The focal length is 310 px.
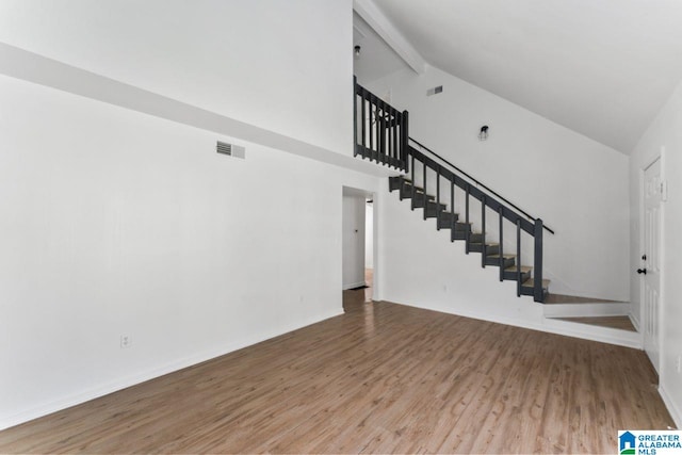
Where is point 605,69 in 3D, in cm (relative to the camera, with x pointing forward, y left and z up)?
(274, -232, 138)

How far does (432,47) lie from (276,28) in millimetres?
3309

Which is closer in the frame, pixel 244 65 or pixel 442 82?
pixel 244 65

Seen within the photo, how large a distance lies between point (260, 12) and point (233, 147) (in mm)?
1522

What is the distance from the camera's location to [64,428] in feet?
7.52

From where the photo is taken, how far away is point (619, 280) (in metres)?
4.93

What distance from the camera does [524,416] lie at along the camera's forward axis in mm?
2449

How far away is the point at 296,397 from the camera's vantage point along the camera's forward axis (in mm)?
2723

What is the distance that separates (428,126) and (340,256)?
12.2ft

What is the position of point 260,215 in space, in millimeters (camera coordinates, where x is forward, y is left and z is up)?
(4156, 1069, 156)

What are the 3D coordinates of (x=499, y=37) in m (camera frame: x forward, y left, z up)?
(3.54, -1.79, 2.15)

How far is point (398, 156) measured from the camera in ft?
19.3

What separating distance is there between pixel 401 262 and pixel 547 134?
342 cm

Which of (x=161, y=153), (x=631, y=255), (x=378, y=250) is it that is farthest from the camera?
(x=378, y=250)

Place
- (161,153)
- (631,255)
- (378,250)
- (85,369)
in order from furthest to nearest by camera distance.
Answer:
(378,250) > (631,255) > (161,153) > (85,369)

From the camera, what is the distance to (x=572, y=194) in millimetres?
5273

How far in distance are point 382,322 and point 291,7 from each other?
14.8 feet

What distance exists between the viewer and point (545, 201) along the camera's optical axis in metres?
5.53

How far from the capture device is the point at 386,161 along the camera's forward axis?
556 centimetres

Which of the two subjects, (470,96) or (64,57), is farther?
(470,96)

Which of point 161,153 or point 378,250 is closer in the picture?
point 161,153

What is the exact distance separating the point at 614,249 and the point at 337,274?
4.43 m

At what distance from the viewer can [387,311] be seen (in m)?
5.52
